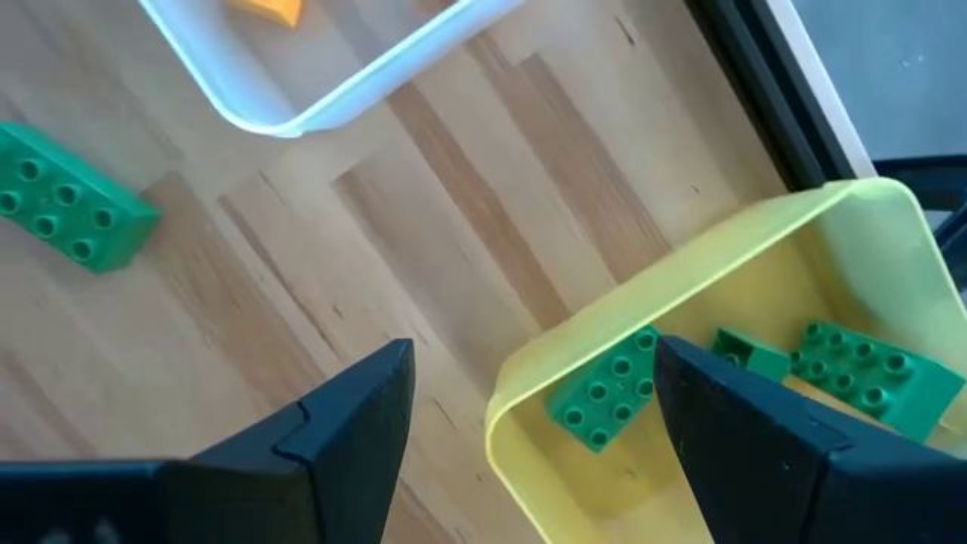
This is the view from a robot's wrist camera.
Prompt: After a 9 cm push forward along its pointing axis, is the end effector still shy of the yellow bin @ (642, 472)?
Response: Yes.

Prompt: do i go right to grab the green block @ (68, 197)?
Response: No.

Prompt: How far forward along the approach axis does the green block @ (68, 197) sit relative to the gripper's fingertips? Use centimetres.
Response: About 10.1 cm.

Prompt: Is the yellow bin @ (642, 472) positioned to the left or right of the gripper in this frame?
Response: Right.

